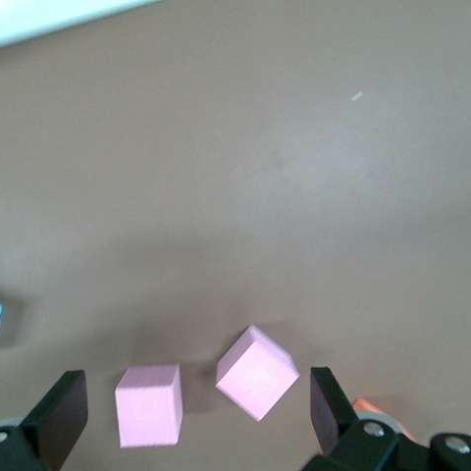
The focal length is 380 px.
1. Left/right offset of the small pink block near <257, 370> with respect to the end effector, in mm?
right 47
2. Along the direction of approach, how far does the small pink block near <257, 370> lie ahead of the tips, in mm? Digits only.
216
